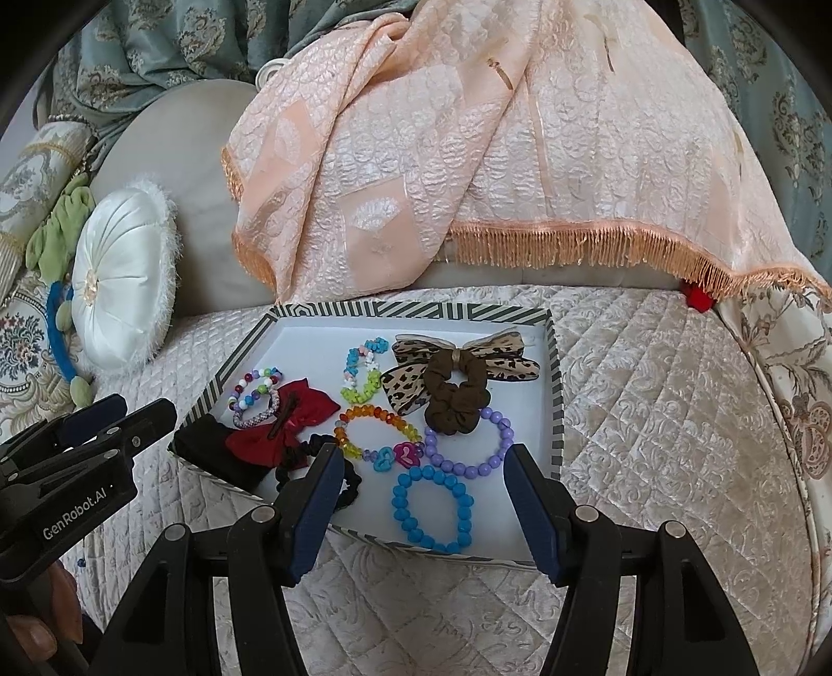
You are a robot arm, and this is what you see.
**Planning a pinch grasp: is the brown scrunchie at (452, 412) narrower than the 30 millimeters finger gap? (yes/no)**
No

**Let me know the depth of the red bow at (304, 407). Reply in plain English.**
Depth: 274 millimeters.

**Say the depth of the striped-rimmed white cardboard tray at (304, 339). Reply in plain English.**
That's 371 millimeters.

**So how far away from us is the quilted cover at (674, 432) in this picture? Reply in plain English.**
Roughly 206 millimeters.

